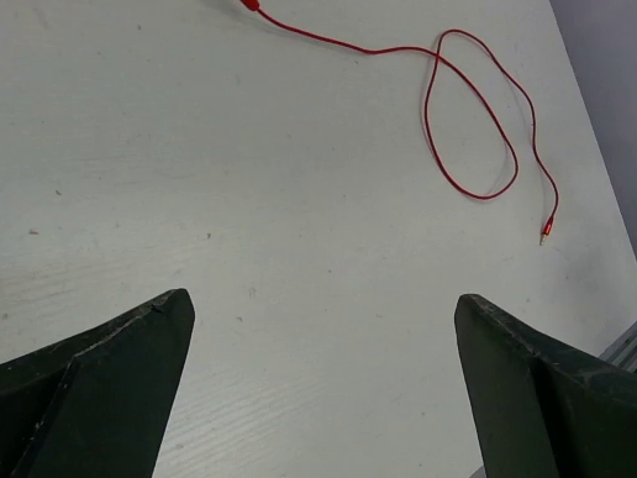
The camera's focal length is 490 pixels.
Compute the depth difference, the point at 487,82 minus the point at 115,388. Give it in centimetres. Round it. Digits only.
Answer: 45
depth of the point at 393,426
Give it in centimetres. Round it. Digits only.
Answer: 36
From the camera's point of view, is the point at 169,381 or the point at 412,225 farther away?
Answer: point at 412,225
In terms of distance to the camera, which is greater: the point at 622,466 or the point at 377,432?
Answer: point at 377,432
Give an estimate of the distance between the point at 377,432 and the point at 115,388. Give it in centimetres. Round it. Digits only.
Answer: 28
